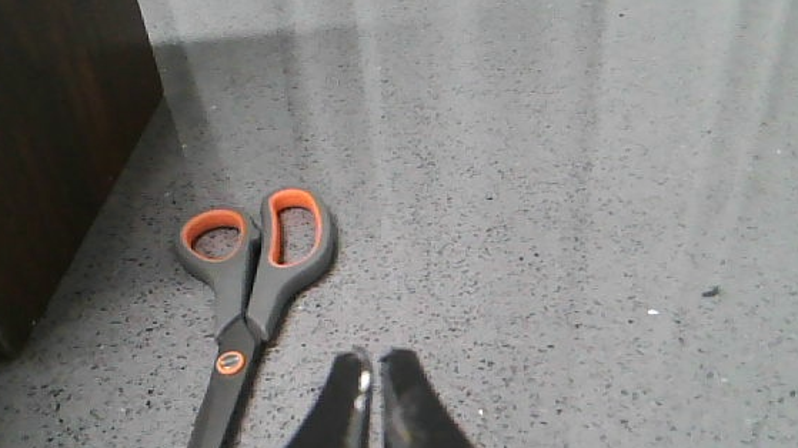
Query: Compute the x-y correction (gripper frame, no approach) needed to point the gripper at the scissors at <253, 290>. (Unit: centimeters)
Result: Left by 5.1 centimeters, down by 6.8 centimeters
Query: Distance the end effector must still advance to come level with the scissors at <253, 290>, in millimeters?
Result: 174 millimeters
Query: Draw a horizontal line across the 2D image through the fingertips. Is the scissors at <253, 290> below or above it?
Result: Above
